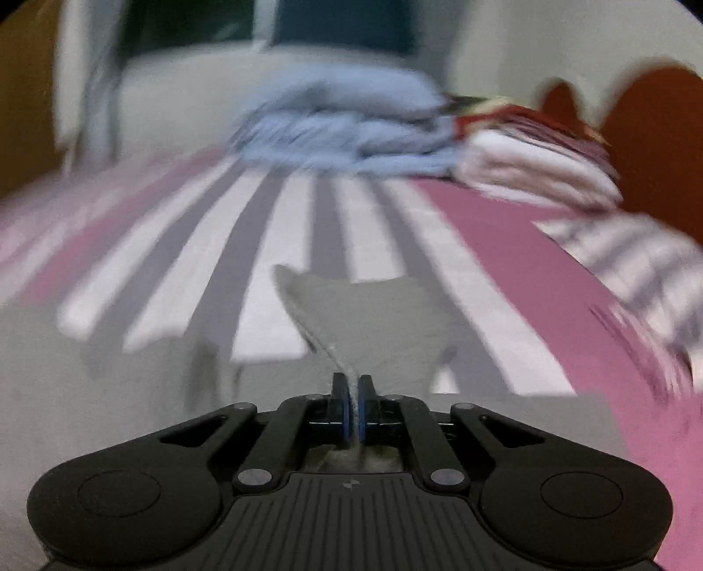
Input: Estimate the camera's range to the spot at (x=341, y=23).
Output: 1199 millimeters
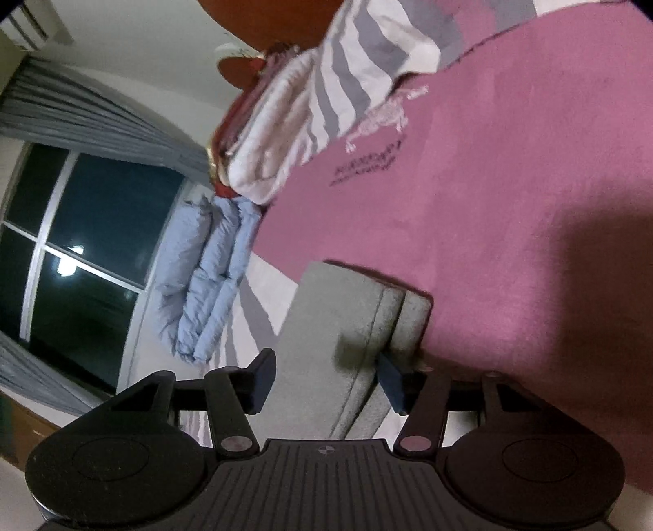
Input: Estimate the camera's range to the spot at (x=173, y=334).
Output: 881 millimeters
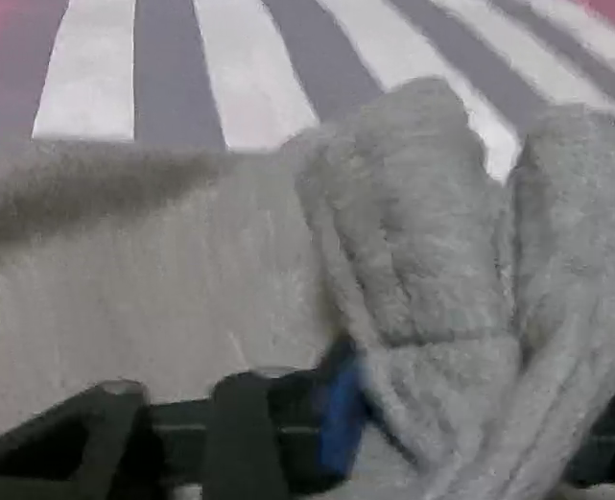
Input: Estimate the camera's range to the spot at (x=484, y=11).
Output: 573 millimeters
